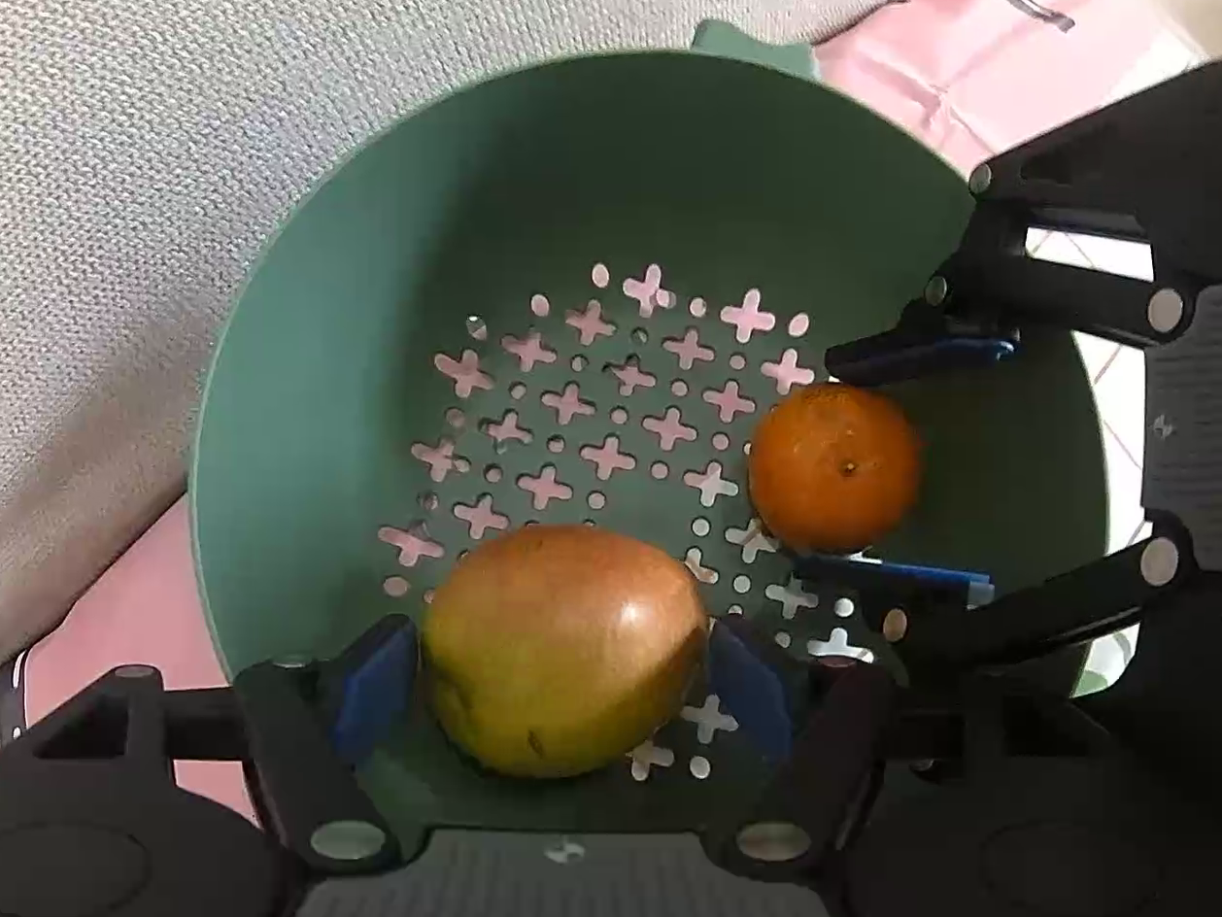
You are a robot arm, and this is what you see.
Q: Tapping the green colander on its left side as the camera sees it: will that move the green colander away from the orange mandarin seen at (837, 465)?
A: no
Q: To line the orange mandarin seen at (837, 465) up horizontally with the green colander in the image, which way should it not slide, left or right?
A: right
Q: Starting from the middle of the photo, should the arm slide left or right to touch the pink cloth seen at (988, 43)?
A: right
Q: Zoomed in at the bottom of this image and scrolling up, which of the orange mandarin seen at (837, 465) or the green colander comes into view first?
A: the orange mandarin
